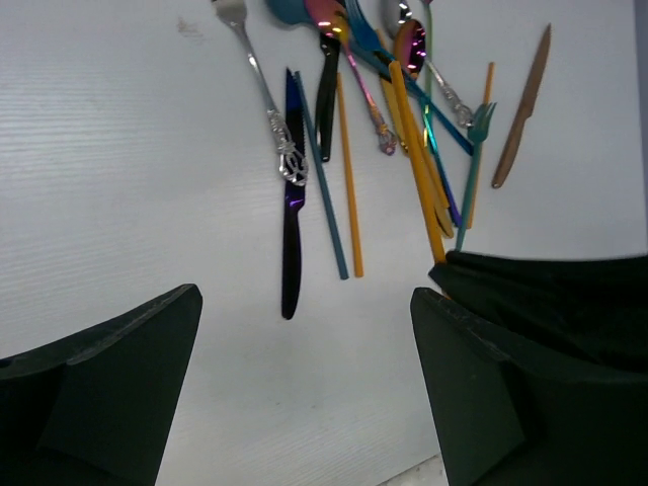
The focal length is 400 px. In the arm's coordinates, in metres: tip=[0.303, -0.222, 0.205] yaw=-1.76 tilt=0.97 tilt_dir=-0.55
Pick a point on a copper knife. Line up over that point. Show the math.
Copper knife: pixel (522, 111)
Going straight down, the gripper lands at: (207, 269)
Gap right in the image ≈ 0.349 m
Gap up in the image ≈ 0.176 m
Image right, in the arm's axes = (cos(yaw), sin(yaw)) = (cos(-1.76), sin(-1.76)) = (-0.188, -0.982)
Image up, in the arm's axes = (-sin(yaw), cos(yaw)) = (0.982, -0.188)
Move = gap right × image right + gap up × image up = 0.349 × (-0.188, -0.982) + 0.176 × (0.982, -0.188) = (0.107, -0.376) m
Target = tip + move = (0.303, -0.222) + (0.107, -0.376) = (0.410, -0.598) m
Length of the move = √(0.107² + (-0.376)²) = 0.391 m
Lined up already (within 0.02 m)? 0.391 ≥ 0.02, so no
